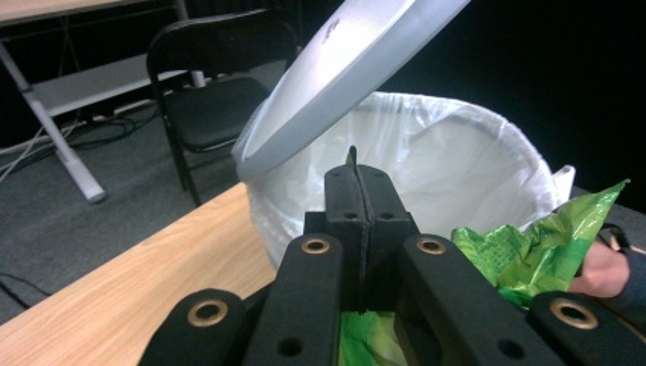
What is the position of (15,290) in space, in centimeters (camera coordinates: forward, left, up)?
(110.7, 103.4, -36.0)

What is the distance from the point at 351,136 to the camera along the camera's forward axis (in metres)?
0.333

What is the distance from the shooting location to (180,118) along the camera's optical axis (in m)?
1.075

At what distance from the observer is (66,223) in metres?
1.316

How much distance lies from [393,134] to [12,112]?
1982 millimetres

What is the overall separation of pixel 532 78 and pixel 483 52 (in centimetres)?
22.1

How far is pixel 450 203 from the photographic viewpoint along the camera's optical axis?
1.137 feet

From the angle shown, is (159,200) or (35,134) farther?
(35,134)

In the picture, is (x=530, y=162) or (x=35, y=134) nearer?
(x=530, y=162)

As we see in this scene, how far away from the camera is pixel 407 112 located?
0.318 meters

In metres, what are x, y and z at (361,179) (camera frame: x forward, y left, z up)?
(0.114, -0.013, 0.001)

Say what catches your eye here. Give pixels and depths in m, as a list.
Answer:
- white liner (457, 153): 0.323 m

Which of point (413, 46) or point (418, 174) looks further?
point (418, 174)

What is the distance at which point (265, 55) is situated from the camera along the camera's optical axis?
977mm

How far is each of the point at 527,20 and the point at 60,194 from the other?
6.651 ft

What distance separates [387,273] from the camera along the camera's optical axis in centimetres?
8.6

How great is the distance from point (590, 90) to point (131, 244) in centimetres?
177.0

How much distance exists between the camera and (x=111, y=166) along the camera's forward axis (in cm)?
157.9
